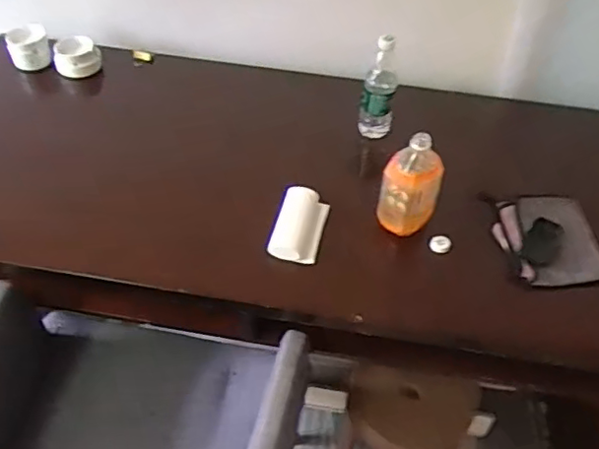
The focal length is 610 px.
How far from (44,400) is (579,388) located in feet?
3.340

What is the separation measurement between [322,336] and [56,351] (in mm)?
609

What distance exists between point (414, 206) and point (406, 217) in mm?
30

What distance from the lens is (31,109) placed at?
1.440 meters

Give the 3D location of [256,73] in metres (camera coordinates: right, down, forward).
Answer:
(-0.104, -0.366, 1.473)

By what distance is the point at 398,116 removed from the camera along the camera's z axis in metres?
1.357

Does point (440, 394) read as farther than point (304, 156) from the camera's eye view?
No

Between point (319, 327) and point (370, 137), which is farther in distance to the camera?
point (370, 137)

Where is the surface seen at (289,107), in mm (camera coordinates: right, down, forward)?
(-24, -271, 1411)

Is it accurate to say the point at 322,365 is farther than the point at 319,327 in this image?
Yes

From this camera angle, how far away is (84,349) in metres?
1.306

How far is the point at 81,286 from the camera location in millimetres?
1091

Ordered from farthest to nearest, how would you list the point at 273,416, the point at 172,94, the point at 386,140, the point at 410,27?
the point at 172,94 → the point at 386,140 → the point at 410,27 → the point at 273,416

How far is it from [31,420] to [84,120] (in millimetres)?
676

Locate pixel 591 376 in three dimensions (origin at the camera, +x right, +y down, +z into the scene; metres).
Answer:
(0.490, 0.255, 1.021)

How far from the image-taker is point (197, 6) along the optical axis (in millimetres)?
1298

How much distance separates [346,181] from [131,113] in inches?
21.62

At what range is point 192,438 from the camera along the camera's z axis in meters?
1.166

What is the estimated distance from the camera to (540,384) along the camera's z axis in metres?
1.081

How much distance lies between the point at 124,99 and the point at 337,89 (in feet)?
1.660

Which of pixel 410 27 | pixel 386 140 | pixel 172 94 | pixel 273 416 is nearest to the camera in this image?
pixel 273 416

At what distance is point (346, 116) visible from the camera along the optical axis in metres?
1.348

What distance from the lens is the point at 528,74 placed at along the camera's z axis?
1.443 metres
